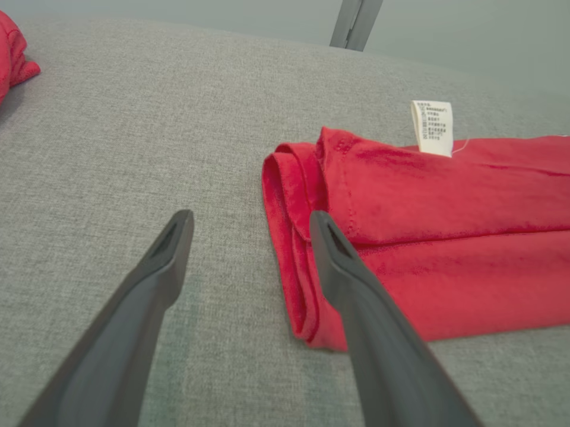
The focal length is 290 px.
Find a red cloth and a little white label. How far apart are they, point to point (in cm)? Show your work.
Red cloth: pixel (481, 229), depth ≈ 14.1 cm
Little white label: pixel (431, 111), depth ≈ 15.5 cm
Offset across the image ≈ 6.5 cm
Depth offset = 15.5 − 14.1 = 1.4 cm
Straight-line distance = √(offset across the image² + depth offset²) = √(6.5² + 1.4²) = 6.6 cm
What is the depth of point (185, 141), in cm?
18.0
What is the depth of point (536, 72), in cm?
61.6
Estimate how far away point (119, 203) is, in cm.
14.7
